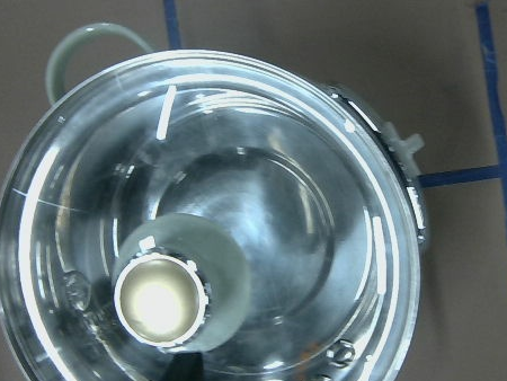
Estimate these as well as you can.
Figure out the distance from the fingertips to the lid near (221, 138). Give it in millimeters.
221 mm
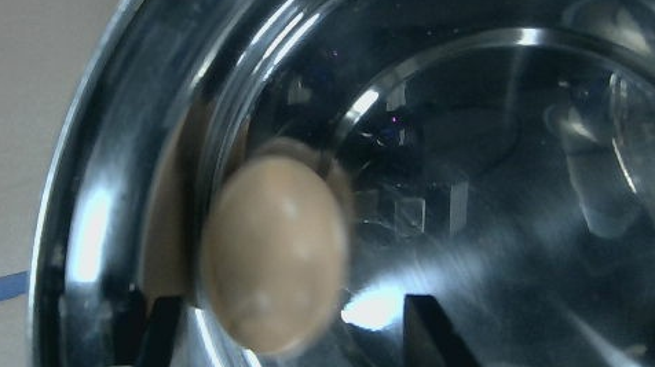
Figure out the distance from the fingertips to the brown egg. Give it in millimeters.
28 mm
